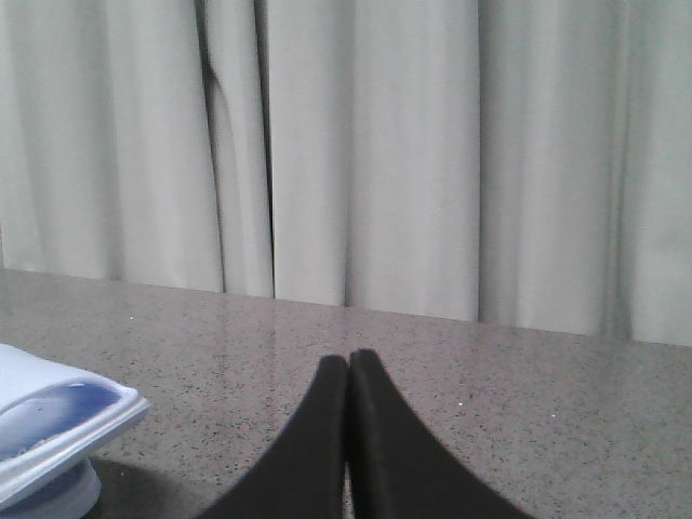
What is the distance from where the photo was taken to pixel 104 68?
74.1 cm

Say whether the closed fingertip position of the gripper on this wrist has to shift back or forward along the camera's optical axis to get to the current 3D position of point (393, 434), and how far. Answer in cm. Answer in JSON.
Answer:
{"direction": "back", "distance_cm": 3.7}

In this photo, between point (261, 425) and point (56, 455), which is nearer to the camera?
point (56, 455)

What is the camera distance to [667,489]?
344 mm

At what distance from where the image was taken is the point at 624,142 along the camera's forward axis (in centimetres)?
58.8

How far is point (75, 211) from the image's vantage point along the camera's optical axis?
0.761 m

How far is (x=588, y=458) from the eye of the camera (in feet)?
1.231

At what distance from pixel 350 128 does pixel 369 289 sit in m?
0.207

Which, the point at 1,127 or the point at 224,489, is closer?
the point at 224,489

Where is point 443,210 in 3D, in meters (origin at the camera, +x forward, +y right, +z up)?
(0.617, 0.109, 0.044)

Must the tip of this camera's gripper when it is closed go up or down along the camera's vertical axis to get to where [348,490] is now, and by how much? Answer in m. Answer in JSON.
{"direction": "down", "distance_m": 0.085}

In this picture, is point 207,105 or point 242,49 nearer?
point 242,49

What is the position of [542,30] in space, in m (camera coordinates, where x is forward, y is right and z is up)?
(0.563, 0.203, 0.229)

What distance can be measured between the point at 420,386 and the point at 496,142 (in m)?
0.299

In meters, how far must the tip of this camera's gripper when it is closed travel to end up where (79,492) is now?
0.270

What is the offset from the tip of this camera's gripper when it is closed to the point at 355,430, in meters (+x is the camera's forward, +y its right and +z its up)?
(-0.027, 0.000, 0.001)

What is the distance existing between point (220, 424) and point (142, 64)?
50.6cm

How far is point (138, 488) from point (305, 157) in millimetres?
419

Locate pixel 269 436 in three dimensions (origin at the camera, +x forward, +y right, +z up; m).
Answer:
(0.391, -0.059, -0.138)

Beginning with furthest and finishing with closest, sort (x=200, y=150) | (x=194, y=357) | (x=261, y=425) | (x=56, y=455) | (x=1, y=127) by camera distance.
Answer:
(x=1, y=127)
(x=200, y=150)
(x=194, y=357)
(x=261, y=425)
(x=56, y=455)

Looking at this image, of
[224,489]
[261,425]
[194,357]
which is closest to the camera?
[224,489]

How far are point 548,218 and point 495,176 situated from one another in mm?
76

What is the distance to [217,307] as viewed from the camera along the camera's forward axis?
664 millimetres

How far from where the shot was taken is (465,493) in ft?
0.213

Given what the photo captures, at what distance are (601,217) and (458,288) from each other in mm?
175

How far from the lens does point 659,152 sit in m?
0.565

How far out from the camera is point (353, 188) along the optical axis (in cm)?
67.5
